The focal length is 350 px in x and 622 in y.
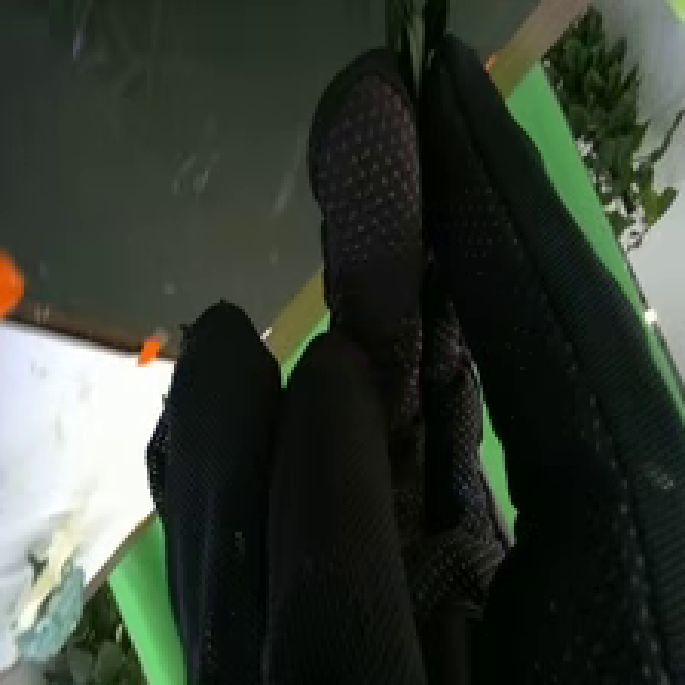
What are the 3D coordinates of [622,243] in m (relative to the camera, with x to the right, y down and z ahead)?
(2.214, -0.437, 2.739)

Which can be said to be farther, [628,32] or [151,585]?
[628,32]

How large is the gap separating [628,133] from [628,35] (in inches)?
15.04

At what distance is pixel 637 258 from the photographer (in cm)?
278.3

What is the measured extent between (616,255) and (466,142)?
4.812 ft

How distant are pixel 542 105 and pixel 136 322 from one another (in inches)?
56.26

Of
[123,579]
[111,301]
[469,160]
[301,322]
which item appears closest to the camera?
[469,160]

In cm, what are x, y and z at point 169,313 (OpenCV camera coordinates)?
(-9.4, -0.8, 18.3)

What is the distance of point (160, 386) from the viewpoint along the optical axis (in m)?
0.229

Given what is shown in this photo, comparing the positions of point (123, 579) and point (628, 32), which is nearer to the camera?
point (123, 579)

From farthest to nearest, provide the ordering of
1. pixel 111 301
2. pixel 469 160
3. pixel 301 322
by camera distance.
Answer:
1. pixel 301 322
2. pixel 111 301
3. pixel 469 160

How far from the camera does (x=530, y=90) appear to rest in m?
1.240

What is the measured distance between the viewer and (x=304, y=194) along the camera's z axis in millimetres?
215

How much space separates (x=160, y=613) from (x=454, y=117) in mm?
1521

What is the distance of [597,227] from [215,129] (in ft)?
4.707

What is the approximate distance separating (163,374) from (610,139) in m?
3.137

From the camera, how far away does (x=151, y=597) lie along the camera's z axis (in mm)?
1273

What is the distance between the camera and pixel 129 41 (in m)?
0.092

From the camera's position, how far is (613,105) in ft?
8.088

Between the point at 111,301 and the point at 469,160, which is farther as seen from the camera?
the point at 111,301

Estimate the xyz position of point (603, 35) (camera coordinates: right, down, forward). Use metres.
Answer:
(1.899, -1.262, 2.517)

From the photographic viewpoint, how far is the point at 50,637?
26.1 cm

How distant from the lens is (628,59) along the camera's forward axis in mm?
2495
